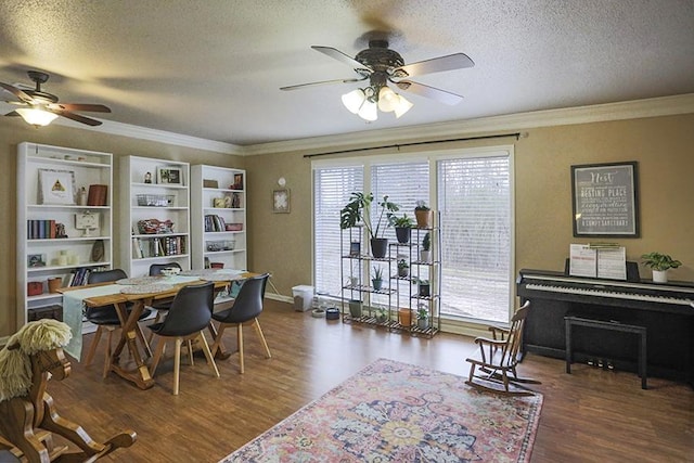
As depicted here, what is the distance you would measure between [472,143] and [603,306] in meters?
2.17

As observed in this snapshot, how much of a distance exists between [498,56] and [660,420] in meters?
2.75

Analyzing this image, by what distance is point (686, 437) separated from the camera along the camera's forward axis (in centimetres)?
247

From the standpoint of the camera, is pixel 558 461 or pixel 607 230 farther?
pixel 607 230

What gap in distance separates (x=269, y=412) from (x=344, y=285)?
2.92 meters

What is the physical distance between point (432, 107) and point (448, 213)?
4.37ft

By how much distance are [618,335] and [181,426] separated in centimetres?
375

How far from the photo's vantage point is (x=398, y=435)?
8.16ft

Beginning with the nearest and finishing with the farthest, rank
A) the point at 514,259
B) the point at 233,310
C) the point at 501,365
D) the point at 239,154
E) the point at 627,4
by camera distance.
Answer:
the point at 627,4, the point at 501,365, the point at 233,310, the point at 514,259, the point at 239,154

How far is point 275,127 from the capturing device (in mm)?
5055

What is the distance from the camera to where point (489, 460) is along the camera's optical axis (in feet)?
7.33

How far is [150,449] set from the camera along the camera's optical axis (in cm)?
234

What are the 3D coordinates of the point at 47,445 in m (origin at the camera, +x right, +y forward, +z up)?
(-1.46, 1.90, -1.04)

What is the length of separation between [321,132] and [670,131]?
3.82 m

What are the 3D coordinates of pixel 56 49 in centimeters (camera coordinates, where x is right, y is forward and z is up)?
(-195, 262, 122)

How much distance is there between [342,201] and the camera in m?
5.66

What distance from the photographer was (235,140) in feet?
19.7

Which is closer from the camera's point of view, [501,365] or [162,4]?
[162,4]

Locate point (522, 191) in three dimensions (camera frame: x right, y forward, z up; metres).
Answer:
(1.94, 4.32, 0.44)

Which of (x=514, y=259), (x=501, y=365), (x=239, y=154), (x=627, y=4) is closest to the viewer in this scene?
(x=627, y=4)

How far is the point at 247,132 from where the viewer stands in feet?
17.8

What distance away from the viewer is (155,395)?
3.04m

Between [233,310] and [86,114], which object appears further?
[86,114]
